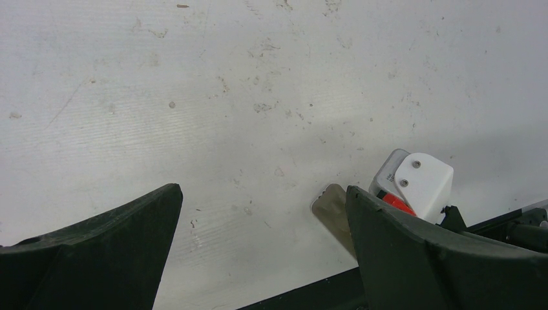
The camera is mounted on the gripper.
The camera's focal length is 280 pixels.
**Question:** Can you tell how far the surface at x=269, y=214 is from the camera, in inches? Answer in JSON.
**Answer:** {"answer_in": 13.2}

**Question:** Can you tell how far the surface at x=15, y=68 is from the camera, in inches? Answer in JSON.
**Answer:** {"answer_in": 10.0}

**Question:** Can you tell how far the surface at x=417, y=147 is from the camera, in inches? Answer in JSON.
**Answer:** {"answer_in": 16.3}

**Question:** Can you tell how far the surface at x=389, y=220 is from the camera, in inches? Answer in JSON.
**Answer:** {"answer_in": 3.7}

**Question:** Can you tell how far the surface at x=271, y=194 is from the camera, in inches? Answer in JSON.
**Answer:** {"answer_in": 13.2}

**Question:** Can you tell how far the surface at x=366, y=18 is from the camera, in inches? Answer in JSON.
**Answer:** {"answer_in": 15.3}

